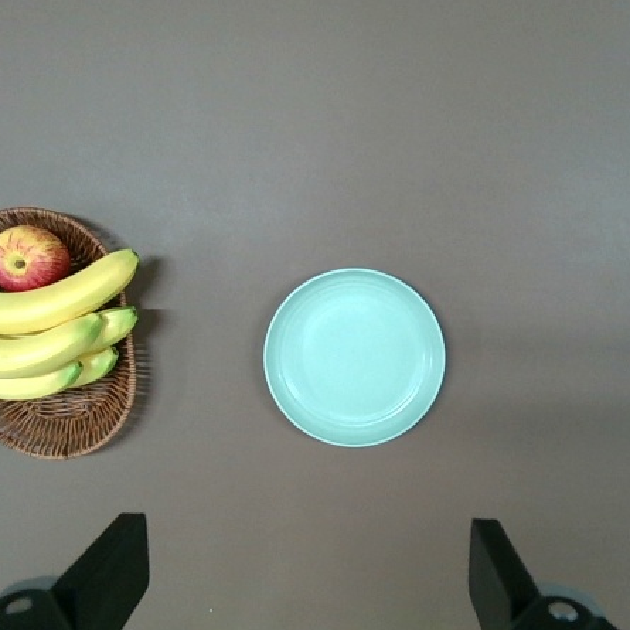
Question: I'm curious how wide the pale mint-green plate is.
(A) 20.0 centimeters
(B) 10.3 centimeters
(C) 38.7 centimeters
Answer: A

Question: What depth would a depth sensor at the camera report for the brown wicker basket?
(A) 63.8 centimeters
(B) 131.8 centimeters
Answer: A

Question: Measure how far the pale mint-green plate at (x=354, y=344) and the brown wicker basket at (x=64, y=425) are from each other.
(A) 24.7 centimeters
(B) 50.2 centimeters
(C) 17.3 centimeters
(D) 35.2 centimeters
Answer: D

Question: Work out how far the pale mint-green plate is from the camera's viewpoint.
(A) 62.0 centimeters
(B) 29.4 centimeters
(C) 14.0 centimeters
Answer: A

